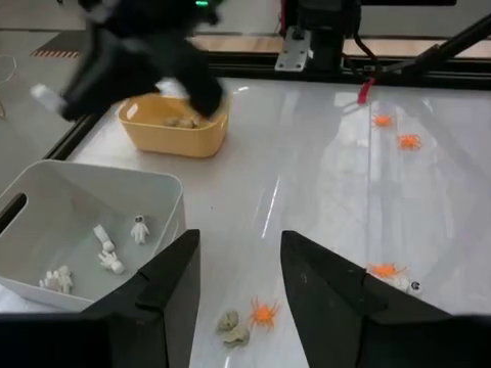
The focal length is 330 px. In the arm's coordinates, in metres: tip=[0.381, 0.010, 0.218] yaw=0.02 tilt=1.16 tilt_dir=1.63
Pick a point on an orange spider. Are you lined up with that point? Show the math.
Orange spider: pixel (262, 317)
Where the gripper would land if it went straight down: below the picture
Error right in the picture ≈ 0.016 m
Error up in the picture ≈ 0.075 m
Picture right, in the arm's axes = (cos(yaw), sin(yaw)) = (cos(0.02), sin(0.02)) = (1.000, 0.020)
Picture up, in the arm's axes = (-sin(yaw), cos(yaw)) = (-0.020, 1.000)
Move = error right × picture right + error up × picture up = 0.016 × (1.000, 0.020) + 0.075 × (-0.020, 1.000) = (0.015, 0.075) m
Goal = tip + move = (0.381, 0.010) + (0.015, 0.075) = (0.396, 0.085) m
Distance to move = √(0.015² + 0.075²) = 0.076 m
Lined up (within 0.02 m)? 0.076 ≥ 0.02, so no
